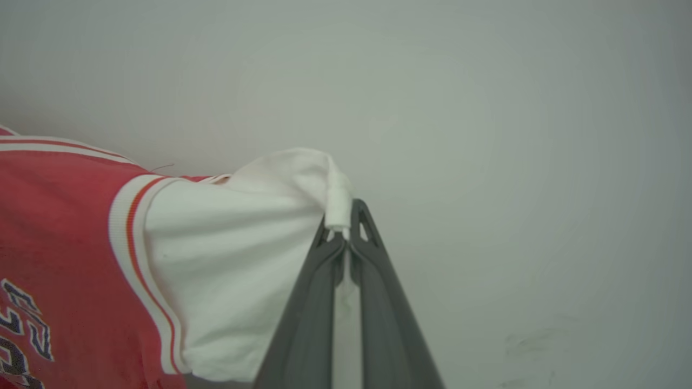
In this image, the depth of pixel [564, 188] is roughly 284 mm.
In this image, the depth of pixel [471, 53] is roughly 246 mm.
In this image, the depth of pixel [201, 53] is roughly 233 mm.
